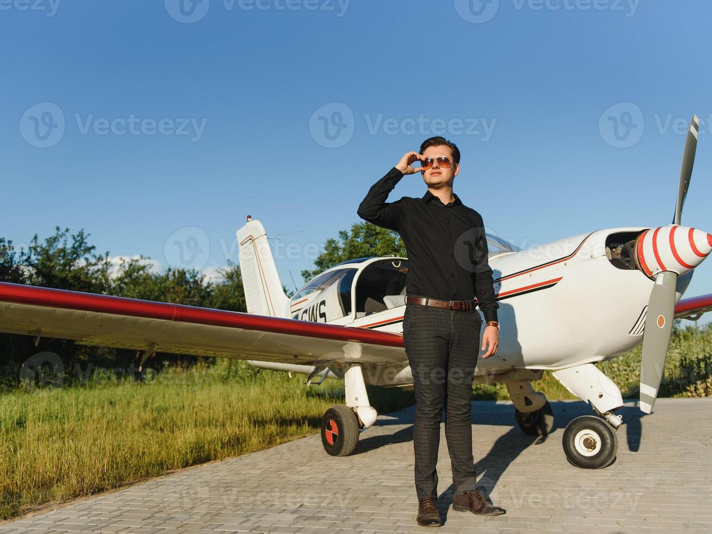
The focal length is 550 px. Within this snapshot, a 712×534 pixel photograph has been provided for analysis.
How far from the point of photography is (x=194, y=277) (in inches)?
956

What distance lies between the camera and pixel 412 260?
333 centimetres

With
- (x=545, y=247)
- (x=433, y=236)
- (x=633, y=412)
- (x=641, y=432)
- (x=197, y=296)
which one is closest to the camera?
(x=433, y=236)

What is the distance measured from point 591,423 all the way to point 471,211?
2239 millimetres

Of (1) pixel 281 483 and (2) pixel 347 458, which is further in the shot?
(2) pixel 347 458

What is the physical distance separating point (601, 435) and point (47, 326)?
4571mm

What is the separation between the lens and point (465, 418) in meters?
3.26

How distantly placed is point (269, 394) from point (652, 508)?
8.70m

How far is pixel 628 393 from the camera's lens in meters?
11.9

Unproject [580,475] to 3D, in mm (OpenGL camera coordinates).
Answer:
(1737, -1608, -4214)

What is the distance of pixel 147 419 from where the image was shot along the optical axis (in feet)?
27.2

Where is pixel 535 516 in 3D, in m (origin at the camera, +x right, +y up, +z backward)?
(1.04, -1.44, -3.16)

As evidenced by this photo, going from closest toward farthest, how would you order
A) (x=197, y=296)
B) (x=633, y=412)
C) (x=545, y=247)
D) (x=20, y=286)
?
1. (x=20, y=286)
2. (x=545, y=247)
3. (x=633, y=412)
4. (x=197, y=296)

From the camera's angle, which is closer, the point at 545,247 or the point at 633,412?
the point at 545,247

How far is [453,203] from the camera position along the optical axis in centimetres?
343

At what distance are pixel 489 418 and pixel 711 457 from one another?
3.91 m

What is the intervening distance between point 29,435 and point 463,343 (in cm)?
567

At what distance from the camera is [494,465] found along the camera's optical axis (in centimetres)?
475

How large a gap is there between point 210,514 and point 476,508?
167 centimetres

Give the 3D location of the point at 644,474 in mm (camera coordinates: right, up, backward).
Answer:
(2219, -1595, -4191)

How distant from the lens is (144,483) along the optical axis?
464 centimetres

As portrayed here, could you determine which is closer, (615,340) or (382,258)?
(615,340)

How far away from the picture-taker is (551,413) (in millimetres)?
6459
